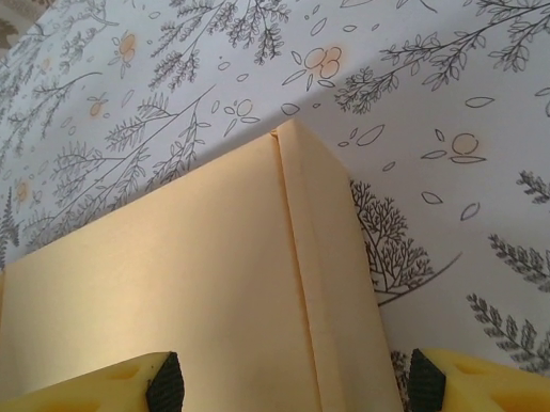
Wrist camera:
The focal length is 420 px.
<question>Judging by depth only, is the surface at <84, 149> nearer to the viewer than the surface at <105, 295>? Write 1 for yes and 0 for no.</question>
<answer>0</answer>
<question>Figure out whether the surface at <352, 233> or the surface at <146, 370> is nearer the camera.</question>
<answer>surface at <146, 370></answer>
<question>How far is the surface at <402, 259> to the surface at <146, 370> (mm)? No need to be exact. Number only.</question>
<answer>82</answer>
